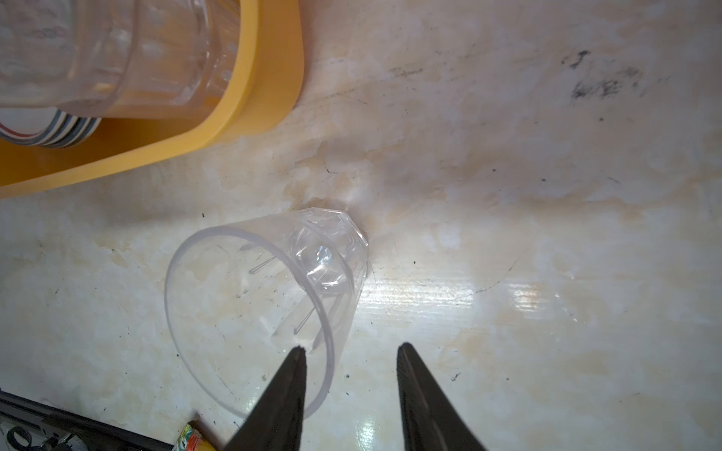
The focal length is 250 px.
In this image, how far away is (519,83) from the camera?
0.132 m

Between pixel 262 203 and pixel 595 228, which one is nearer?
pixel 595 228

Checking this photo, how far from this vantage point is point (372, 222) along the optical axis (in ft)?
0.560

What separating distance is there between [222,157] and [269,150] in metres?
0.044

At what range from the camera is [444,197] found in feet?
0.504

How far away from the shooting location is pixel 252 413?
6.4 centimetres

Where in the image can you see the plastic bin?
(269, 78)

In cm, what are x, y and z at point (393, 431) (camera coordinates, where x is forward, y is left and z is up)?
(19.8, -3.3, -16.0)

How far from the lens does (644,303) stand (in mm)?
132

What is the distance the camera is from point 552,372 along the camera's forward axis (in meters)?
0.153

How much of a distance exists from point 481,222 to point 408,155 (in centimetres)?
5.7

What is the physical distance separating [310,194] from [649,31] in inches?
7.41

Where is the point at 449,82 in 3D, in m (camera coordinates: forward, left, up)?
(0.141, -0.055, 0.069)

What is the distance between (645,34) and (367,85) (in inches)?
5.11

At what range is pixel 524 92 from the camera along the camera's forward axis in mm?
132

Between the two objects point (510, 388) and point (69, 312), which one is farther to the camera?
point (69, 312)

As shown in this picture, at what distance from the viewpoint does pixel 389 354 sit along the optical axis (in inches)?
7.34

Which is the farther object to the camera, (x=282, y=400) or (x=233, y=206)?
(x=233, y=206)

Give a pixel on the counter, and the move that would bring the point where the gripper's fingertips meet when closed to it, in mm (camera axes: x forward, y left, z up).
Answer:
(508, 234), offset (52, -92, 40)
